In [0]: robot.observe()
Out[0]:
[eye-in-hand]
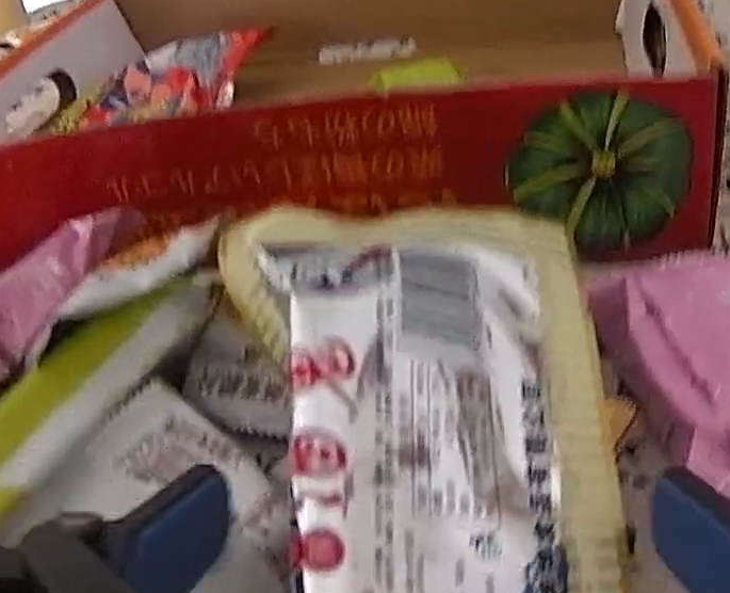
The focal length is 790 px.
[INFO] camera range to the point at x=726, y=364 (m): 0.182
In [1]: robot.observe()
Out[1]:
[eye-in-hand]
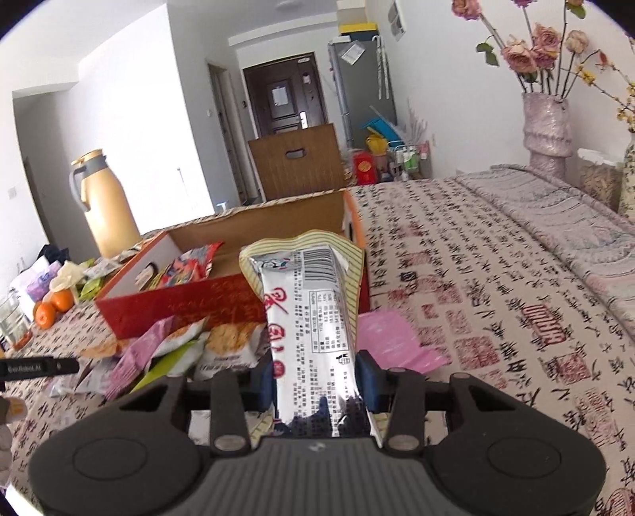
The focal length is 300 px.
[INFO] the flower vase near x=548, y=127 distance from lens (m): 0.427
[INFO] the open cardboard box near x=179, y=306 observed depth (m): 0.281
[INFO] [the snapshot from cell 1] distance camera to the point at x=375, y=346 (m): 0.220
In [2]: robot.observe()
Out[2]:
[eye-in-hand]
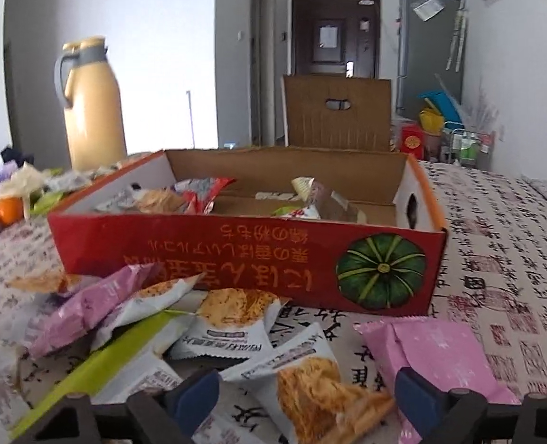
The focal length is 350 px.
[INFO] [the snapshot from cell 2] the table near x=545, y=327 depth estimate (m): 0.205
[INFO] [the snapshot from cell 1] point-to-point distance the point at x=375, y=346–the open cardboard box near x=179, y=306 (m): 0.199
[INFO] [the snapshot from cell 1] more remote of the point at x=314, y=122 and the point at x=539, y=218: point at x=314, y=122
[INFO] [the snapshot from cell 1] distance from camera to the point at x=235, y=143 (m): 3.611
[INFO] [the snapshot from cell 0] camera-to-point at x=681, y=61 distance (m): 0.253
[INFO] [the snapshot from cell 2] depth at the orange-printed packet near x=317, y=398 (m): 0.138
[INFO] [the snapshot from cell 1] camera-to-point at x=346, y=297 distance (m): 0.128
